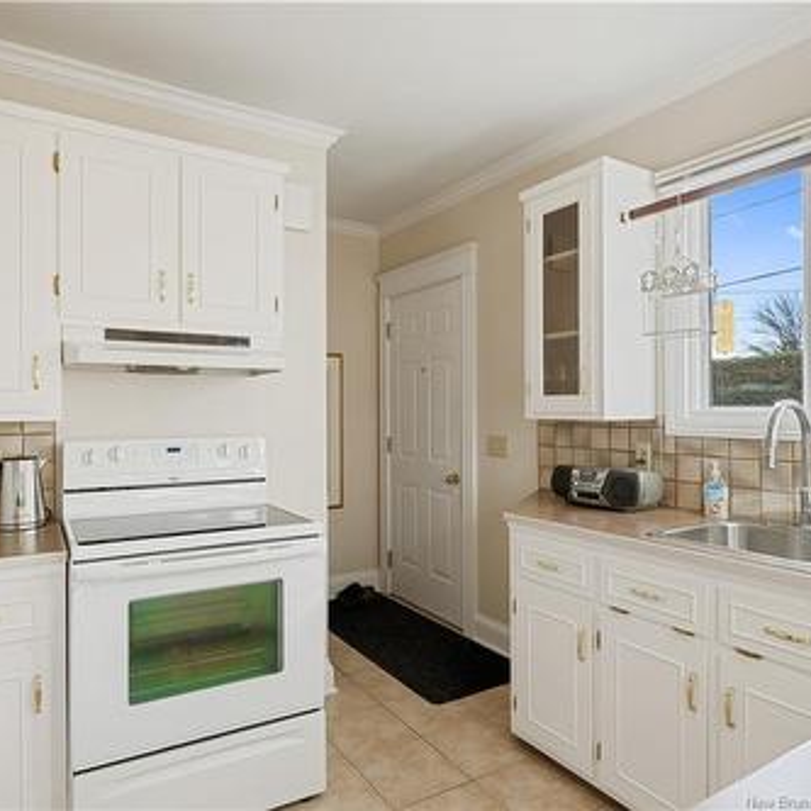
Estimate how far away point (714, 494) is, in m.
2.254
